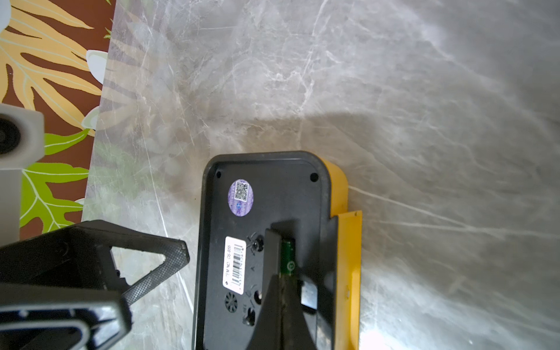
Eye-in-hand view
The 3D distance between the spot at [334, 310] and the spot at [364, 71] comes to 13.4 cm.
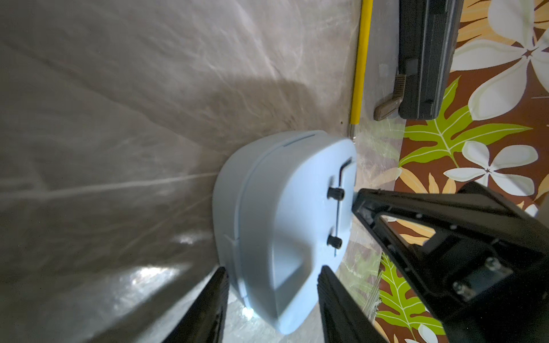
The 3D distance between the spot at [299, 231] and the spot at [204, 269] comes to 5.2 cm.
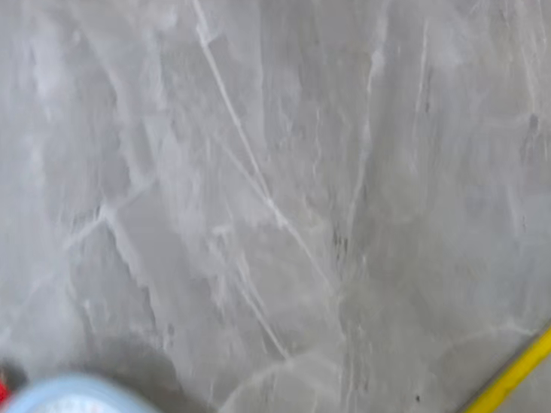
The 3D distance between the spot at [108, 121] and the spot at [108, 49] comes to 3.2 cm.
